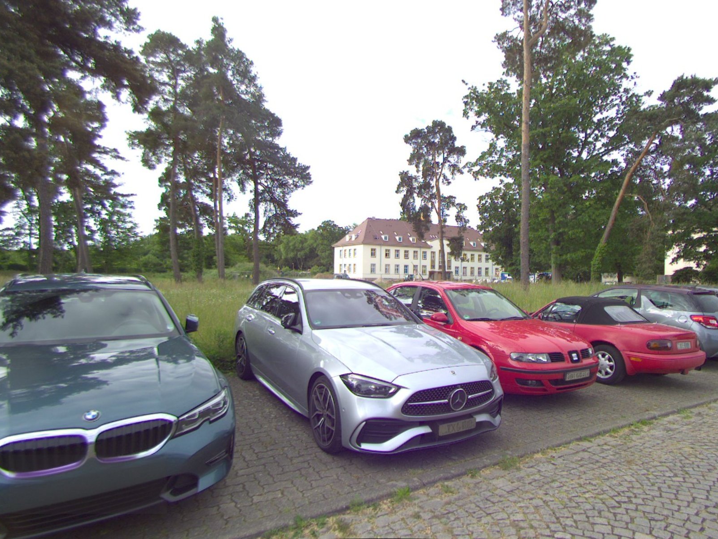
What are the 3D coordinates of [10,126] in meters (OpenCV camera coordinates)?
(-5.70, -2.25, 7.64)

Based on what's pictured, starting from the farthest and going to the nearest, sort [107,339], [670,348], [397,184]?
[397,184] → [670,348] → [107,339]

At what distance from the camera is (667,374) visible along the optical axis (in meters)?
6.98

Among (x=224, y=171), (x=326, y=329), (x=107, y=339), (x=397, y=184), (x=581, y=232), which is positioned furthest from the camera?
(x=397, y=184)

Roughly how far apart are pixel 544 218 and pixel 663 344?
48.0 metres

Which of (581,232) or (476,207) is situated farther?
(476,207)

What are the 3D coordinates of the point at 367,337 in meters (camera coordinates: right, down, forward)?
(0.08, 0.64, 4.32)

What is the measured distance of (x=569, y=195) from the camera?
49.4 m

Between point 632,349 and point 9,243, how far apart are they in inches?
3935

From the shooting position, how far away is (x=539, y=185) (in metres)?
48.2

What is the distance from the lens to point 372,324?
494 centimetres

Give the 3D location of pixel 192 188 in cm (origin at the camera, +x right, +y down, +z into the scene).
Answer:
(-1984, -928, 5437)

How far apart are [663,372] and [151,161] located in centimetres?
4068

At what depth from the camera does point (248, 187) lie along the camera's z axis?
44.9 meters

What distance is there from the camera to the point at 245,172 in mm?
44678

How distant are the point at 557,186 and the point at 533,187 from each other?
355 cm

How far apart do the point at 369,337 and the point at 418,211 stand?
5588 centimetres

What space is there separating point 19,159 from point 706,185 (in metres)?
59.2

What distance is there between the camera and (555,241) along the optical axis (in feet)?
154

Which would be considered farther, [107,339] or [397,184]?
[397,184]

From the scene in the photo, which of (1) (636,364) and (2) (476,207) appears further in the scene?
(2) (476,207)

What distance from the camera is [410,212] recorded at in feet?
192

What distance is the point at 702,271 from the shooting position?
179 feet
